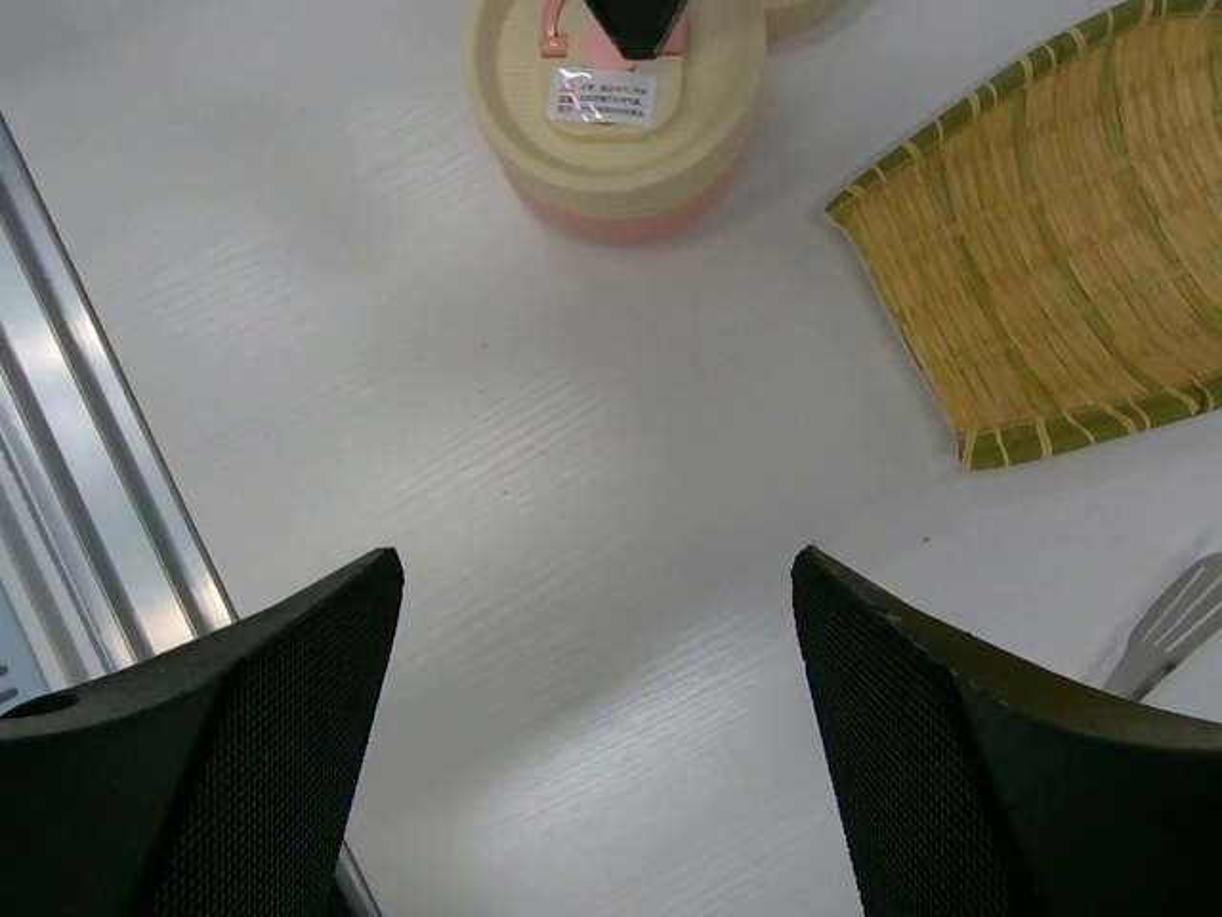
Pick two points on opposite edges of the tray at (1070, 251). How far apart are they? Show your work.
Actual size: about 15.7 cm
Opposite edges: (1006, 72), (1189, 413)
Apparent size = sqrt((1189 - 1006)^2 + (413 - 72)^2) = 387 px
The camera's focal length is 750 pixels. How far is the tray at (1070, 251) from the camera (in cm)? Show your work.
Depth = focal length * actual size / apparent size = 750 * 15.7 / 387 = 30.4 cm
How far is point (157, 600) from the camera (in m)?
0.339
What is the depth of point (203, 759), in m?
0.078
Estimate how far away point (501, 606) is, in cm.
33.4
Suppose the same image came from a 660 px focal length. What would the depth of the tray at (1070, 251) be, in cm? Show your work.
Depth = focal length * actual size / apparent size = 660 * 15.7 / 387 = 26.8 cm
